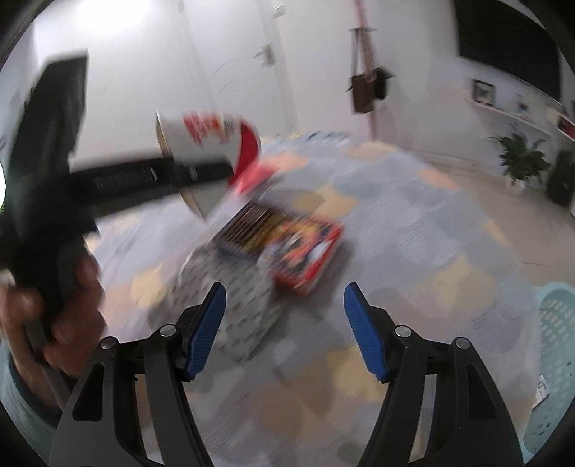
For this image, is the point at (250, 113) less than 400 cm away from the camera?

Yes

For this image, is the red snack box seen at (306, 247) less than 10 cm away from the camera?

No

For this image, is the point at (107, 176) less than 3.7 cm away from the camera?

No

